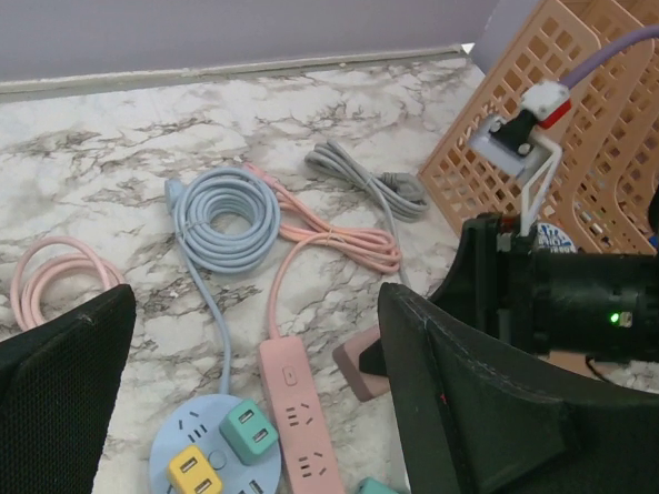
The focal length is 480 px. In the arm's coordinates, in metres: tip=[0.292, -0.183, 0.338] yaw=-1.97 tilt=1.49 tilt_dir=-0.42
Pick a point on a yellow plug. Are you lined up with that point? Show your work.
Yellow plug: at (186, 465)
Spot straight below the gripper: (187, 452)
Gap right in the image: about 0.000 m
Gap up in the image: about -0.009 m
Image right, in the arm's axes = (cos(yaw), sin(yaw)) = (cos(-1.97), sin(-1.97)) = (-0.389, -0.921)
Image up, in the arm's axes = (-sin(yaw), cos(yaw)) = (0.921, -0.389)
Move = gap right * image right + gap up * image up = 0.000 * (-0.389, -0.921) + (-0.009) * (0.921, -0.389) = (-0.008, 0.004) m
New position = tip + move = (0.292, -0.183) + (-0.008, 0.004) = (0.284, -0.179) m
Distance to move = sqrt((-0.008)^2 + 0.004^2) = 0.009 m
Lined up (within 0.02 m)? 0.009 < 0.02, so yes
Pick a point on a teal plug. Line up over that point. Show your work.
Teal plug: at (250, 435)
Spot straight below the gripper: (187, 452)
Gap right in the image: about 0.047 m
Gap up in the image: about 0.013 m
Image right, in the arm's axes = (cos(yaw), sin(yaw)) = (cos(-1.97), sin(-1.97)) = (-0.389, -0.921)
Image up, in the arm's axes = (-sin(yaw), cos(yaw)) = (0.921, -0.389)
Move = gap right * image right + gap up * image up = 0.047 * (-0.389, -0.921) + 0.013 * (0.921, -0.389) = (-0.006, -0.048) m
New position = tip + move = (0.292, -0.183) + (-0.006, -0.048) = (0.286, -0.231) m
Distance to move = sqrt((-0.006)^2 + (-0.048)^2) = 0.048 m
Lined up before moving (within 0.02 m)? 0.048 >= 0.02, so no
